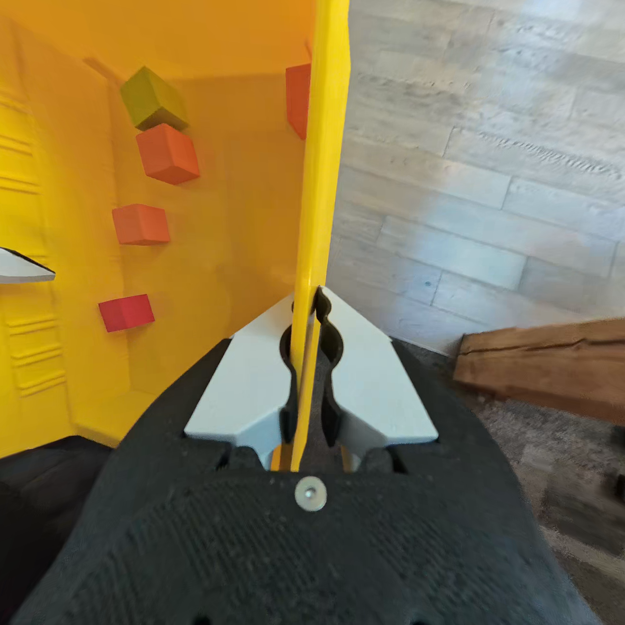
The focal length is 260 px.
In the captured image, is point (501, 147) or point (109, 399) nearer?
point (109, 399)

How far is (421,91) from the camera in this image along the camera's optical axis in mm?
1254

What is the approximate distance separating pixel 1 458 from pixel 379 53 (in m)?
1.869

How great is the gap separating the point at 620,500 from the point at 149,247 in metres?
1.614

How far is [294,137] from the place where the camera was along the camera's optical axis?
17.3cm

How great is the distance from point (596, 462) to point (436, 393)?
144.9cm

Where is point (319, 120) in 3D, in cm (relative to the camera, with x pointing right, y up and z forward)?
(0.2, 6.4, 8.7)

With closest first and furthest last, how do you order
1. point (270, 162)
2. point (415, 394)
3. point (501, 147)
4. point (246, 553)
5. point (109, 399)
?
point (246, 553), point (415, 394), point (270, 162), point (109, 399), point (501, 147)

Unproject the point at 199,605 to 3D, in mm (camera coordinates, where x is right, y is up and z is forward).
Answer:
(-16, -42, 38)

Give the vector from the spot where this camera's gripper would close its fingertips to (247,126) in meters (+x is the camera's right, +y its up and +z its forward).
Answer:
(-0.044, 0.112, 0.026)

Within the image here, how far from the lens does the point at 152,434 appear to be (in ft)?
0.209

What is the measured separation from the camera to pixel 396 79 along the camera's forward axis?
1.276 meters

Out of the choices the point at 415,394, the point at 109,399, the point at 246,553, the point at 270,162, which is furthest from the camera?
the point at 109,399

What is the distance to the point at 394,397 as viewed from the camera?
0.074 m

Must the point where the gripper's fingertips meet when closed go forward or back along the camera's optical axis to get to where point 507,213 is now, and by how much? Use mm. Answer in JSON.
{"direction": "forward", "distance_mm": 976}

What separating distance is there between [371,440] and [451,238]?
127.1 centimetres

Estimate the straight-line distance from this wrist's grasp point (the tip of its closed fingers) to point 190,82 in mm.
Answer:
171

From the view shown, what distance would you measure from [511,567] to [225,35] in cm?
24.9

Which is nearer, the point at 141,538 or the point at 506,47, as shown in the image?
the point at 141,538

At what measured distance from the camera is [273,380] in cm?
7.9

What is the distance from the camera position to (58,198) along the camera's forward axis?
0.614 feet

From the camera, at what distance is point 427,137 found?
1.216 metres

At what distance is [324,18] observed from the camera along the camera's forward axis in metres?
0.081

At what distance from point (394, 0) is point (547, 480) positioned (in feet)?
7.548

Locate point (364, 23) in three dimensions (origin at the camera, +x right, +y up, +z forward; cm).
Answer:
(26.6, 147.8, 134.1)

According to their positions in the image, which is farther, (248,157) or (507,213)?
(507,213)

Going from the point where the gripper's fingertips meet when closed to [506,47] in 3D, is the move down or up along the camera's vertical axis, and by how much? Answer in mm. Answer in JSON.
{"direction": "up", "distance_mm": 1245}
